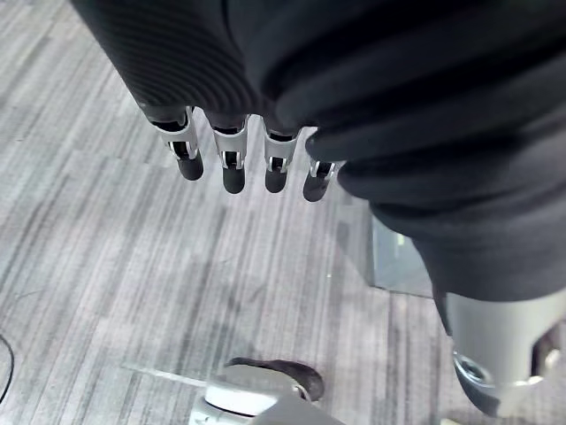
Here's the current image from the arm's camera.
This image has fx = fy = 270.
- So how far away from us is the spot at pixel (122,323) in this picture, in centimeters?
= 59.5
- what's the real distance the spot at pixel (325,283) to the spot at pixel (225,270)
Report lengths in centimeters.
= 23.9
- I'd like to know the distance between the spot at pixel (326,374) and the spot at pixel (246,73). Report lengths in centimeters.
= 61.1
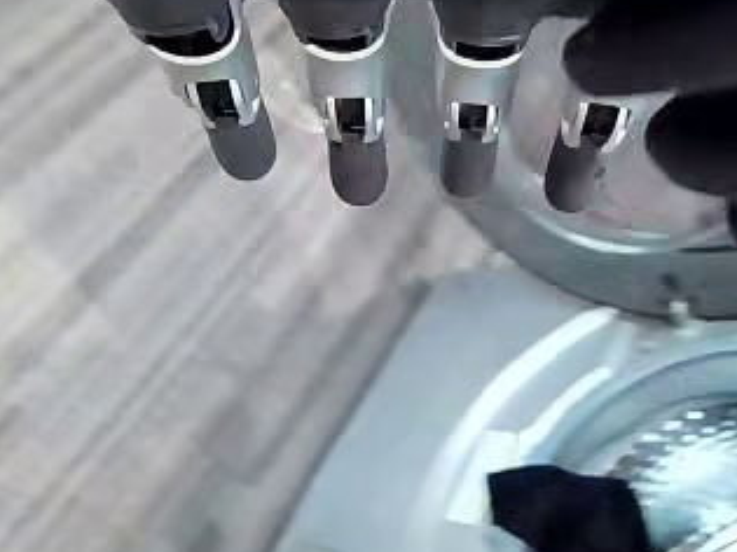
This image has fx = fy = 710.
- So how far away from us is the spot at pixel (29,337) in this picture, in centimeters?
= 64.6
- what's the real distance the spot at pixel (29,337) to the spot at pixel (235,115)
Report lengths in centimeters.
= 55.3
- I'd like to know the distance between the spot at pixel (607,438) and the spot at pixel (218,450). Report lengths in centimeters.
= 36.5
